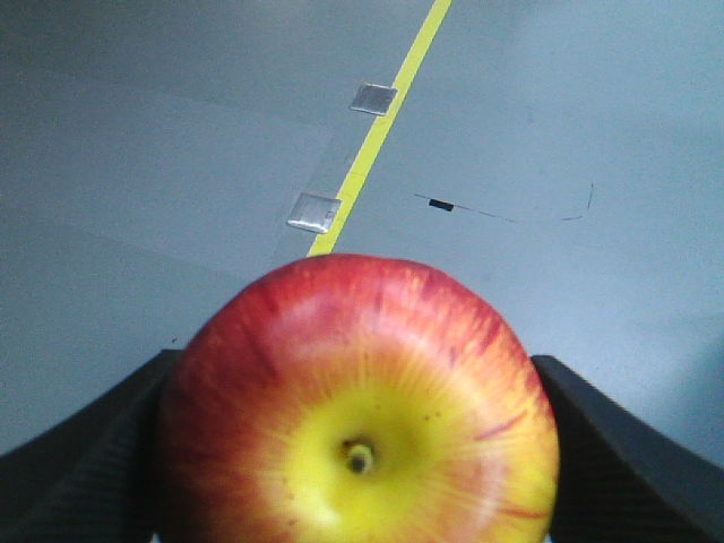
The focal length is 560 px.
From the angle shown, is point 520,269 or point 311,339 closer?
point 311,339

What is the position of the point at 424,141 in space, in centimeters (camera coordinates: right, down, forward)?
(17.8, -30.9, 154.9)

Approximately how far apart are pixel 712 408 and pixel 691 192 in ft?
1.749

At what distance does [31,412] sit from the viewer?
49.90 inches

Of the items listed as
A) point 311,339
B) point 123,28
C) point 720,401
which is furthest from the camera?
point 123,28

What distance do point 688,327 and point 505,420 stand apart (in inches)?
50.76

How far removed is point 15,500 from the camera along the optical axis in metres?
0.068

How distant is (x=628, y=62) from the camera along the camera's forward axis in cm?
160.9

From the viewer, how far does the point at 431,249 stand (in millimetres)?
1365

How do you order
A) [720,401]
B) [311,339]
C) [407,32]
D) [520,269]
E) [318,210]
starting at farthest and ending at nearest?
[407,32] → [318,210] → [520,269] → [720,401] → [311,339]

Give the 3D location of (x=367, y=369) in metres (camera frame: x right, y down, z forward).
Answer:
(0.001, 0.019, 0.091)

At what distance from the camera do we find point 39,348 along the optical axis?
1.350 meters

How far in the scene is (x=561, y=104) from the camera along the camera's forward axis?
1559 mm

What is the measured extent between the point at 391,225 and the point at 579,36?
34.01 inches

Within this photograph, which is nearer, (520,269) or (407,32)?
(520,269)

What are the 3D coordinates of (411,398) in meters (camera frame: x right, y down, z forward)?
(0.008, 0.024, 0.090)

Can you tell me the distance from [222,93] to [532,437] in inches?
71.03

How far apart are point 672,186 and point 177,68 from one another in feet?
4.951

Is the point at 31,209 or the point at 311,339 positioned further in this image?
the point at 31,209

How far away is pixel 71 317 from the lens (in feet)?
4.548

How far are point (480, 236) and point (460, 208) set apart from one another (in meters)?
0.097

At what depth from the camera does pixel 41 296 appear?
4.683 feet

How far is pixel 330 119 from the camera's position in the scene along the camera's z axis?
1.639 meters
